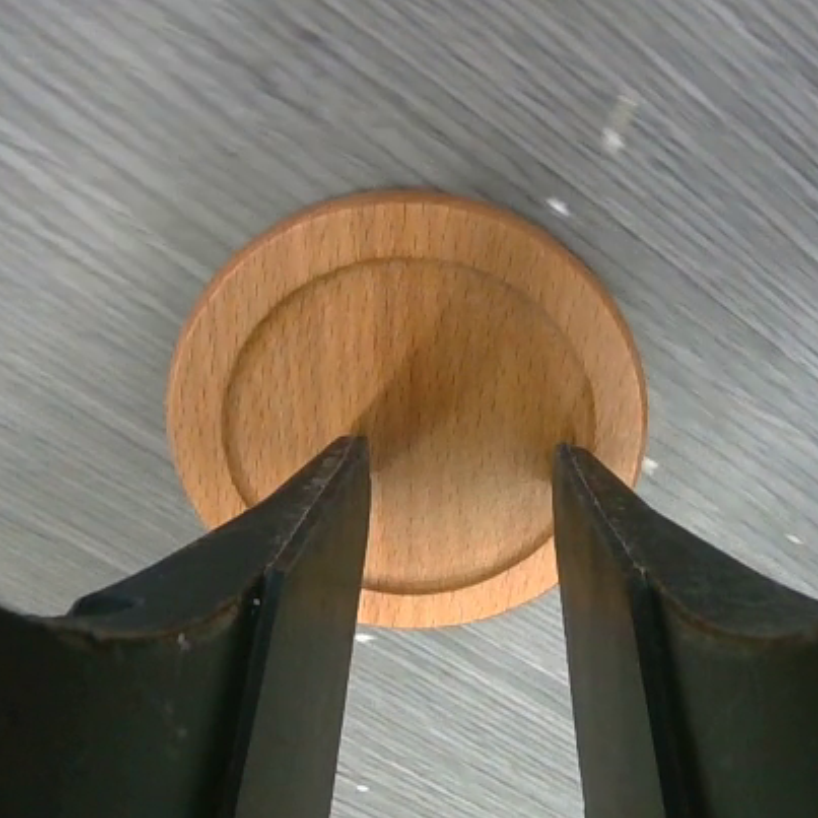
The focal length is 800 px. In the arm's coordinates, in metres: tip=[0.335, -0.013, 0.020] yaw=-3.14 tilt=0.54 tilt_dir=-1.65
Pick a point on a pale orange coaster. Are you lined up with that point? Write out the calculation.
Pale orange coaster: pixel (419, 321)
Where the gripper would land: (457, 446)
Offset right in the picture ≈ -0.007 m
Offset up in the picture ≈ 0.025 m
Picture right, in the arm's axes = (cos(yaw), sin(yaw)) = (cos(-3.14), sin(-3.14)) = (-1.000, -0.002)
Picture up, in the arm's axes = (-sin(yaw), cos(yaw)) = (0.002, -1.000)
Move = offset right × picture right + offset up × picture up = -0.007 × (-1.000, -0.002) + 0.025 × (0.002, -1.000) = (0.007, -0.025) m
New position = tip + move = (0.335, -0.013) + (0.007, -0.025) = (0.342, -0.038) m
Length of the move = √(0.007² + (-0.025)²) = 0.026 m
Lined up (within 0.02 m)? 0.026 ≥ 0.02, so no
